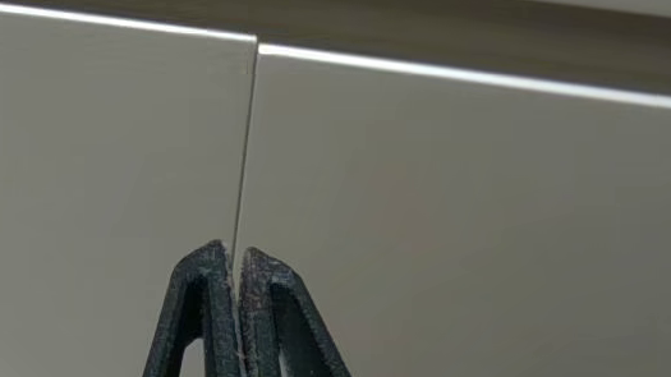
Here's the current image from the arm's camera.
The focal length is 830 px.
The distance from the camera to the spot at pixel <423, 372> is 38.1 cm.
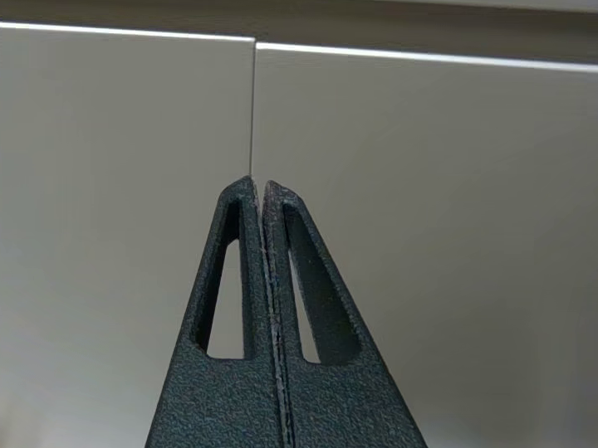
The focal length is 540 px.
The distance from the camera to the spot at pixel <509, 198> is 34.6 cm.
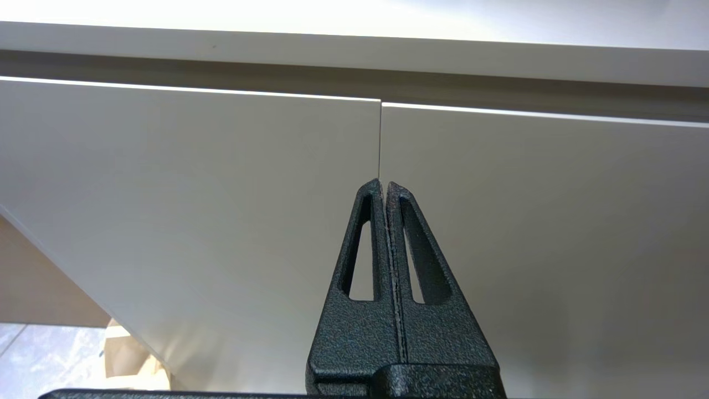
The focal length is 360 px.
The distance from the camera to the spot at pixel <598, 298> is 40.5 cm.
